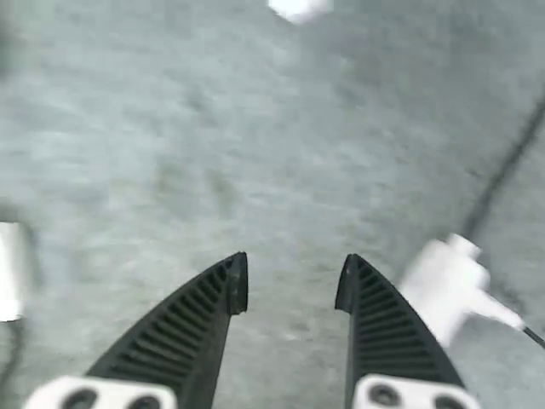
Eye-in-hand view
what is distance of the point at (240, 20) to the camera
Options: 2.2 in | 14.1 in | 7.5 in | 4.0 in
7.5 in
Does the point at (177, 363) or the point at (243, 129) sit farther from the camera?
Options: the point at (177, 363) | the point at (243, 129)
the point at (243, 129)
Tell me the distance between the camera and the point at (242, 49).
Options: 7.7 in | 25.9 in | 14.1 in | 4.2 in
7.7 in
i need the depth for the point at (327, 358)
Options: 9.2 in | 14.3 in | 22.2 in
9.2 in
